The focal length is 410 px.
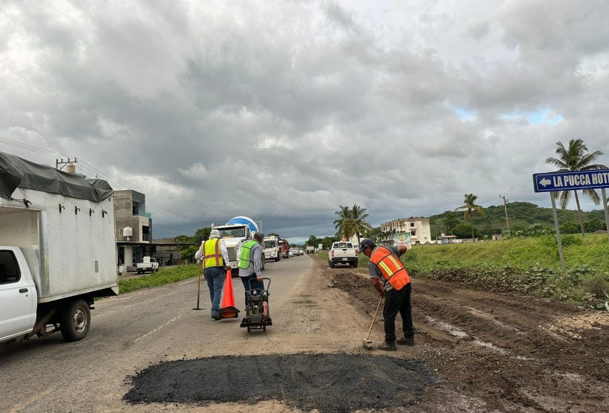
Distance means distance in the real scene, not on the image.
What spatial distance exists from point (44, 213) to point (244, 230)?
59.5 ft

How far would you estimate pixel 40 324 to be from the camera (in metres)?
7.02

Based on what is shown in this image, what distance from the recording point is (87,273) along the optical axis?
8008 mm

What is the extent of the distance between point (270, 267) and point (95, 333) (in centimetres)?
2544

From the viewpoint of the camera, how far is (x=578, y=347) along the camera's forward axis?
19.5 feet

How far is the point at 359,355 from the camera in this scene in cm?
599

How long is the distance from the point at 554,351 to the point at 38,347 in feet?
27.7

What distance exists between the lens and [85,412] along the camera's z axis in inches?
166

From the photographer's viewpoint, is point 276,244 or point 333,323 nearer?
point 333,323

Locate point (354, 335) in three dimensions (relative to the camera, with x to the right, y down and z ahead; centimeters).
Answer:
(91, 233, 749)

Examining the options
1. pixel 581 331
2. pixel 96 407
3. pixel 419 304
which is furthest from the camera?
pixel 419 304

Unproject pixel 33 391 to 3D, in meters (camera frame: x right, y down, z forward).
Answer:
(-3.25, 2.22, 4.99)

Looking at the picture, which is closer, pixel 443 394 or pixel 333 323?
pixel 443 394

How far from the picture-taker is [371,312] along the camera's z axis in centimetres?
1014

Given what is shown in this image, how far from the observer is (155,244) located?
58031mm

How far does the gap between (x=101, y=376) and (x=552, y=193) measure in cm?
1103

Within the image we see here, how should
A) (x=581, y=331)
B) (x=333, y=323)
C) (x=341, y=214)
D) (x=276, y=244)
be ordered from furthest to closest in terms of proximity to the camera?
(x=341, y=214)
(x=276, y=244)
(x=333, y=323)
(x=581, y=331)

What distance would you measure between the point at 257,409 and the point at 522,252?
26361mm

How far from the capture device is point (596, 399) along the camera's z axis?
416cm

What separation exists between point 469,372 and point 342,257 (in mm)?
27035

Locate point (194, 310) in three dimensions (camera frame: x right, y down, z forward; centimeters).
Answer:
(-304, 285, 1141)

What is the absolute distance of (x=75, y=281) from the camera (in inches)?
300

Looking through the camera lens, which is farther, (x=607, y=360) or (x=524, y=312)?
(x=524, y=312)
